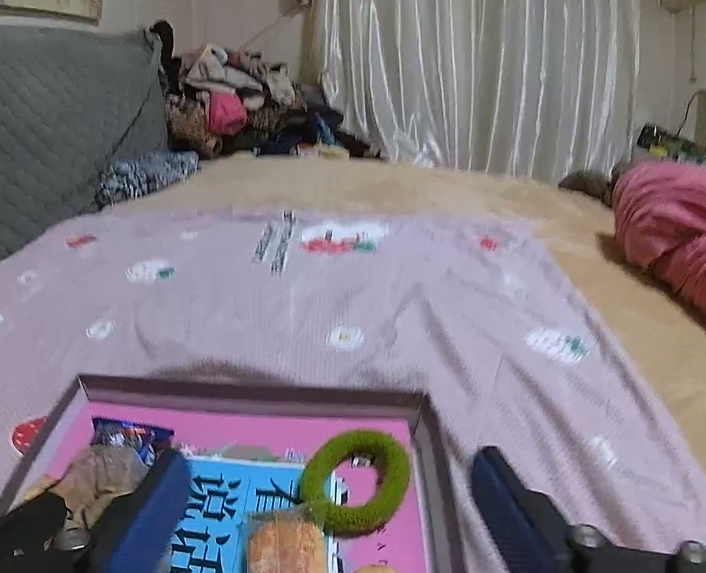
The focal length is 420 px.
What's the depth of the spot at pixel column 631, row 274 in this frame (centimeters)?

67.7 centimeters

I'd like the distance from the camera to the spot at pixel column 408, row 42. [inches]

81.9 inches

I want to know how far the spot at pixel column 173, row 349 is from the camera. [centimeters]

37.3 centimeters

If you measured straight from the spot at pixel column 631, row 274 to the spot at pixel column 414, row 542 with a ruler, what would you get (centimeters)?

70.6 centimeters

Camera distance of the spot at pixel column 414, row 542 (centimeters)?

22.2 centimeters

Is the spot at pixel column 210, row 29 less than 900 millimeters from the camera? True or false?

false

